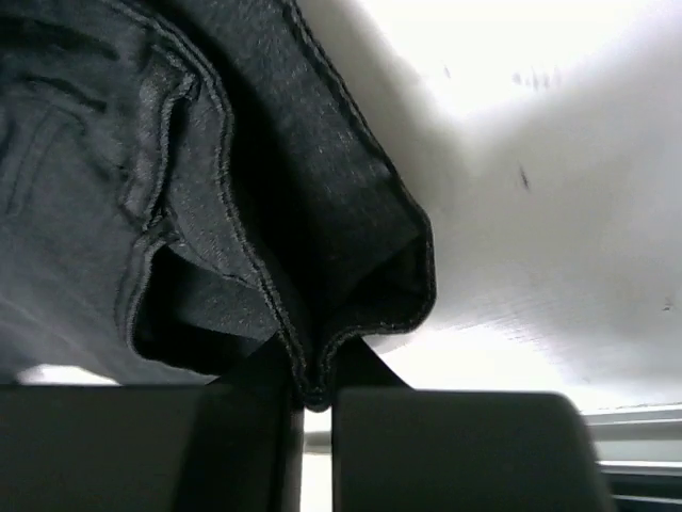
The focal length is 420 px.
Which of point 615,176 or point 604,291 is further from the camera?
point 604,291

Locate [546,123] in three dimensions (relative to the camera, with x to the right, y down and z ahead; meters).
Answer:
(0.044, -0.030, 0.089)

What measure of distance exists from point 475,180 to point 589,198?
0.026 meters

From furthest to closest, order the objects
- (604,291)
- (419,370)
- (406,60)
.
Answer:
(419,370) > (604,291) > (406,60)

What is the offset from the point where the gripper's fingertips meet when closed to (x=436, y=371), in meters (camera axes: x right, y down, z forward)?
(0.047, 0.030, 0.027)

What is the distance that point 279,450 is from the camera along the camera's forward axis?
6.1 centimetres

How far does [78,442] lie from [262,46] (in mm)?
89

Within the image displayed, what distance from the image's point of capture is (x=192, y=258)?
0.137m

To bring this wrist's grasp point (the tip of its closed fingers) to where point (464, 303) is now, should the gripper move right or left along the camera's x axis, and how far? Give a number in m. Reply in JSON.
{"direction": "right", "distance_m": 0.047}

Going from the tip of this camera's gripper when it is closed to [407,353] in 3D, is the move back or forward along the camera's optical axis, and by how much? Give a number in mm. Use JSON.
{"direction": "forward", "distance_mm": 24}

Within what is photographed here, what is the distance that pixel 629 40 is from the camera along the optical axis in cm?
7.4

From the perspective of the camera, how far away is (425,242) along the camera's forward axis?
0.116 meters

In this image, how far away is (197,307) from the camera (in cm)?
15.8

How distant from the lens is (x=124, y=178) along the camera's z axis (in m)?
0.131

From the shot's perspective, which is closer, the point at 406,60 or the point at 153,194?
the point at 406,60

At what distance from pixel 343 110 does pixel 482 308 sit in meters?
0.080

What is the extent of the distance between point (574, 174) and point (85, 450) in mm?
102

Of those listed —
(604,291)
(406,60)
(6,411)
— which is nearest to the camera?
(6,411)

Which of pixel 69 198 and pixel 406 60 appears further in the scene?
pixel 69 198

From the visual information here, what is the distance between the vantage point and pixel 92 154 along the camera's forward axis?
5.17 inches

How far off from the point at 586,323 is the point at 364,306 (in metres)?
0.069

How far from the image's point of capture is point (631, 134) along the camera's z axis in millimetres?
84

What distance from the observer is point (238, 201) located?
116 millimetres

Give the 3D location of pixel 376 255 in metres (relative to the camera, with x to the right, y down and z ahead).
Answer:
(0.010, -0.002, 0.119)

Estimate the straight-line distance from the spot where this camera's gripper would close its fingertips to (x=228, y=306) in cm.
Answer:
3.4

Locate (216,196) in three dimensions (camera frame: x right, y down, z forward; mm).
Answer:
(-35, -18, 116)

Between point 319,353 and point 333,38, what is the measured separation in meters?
0.074
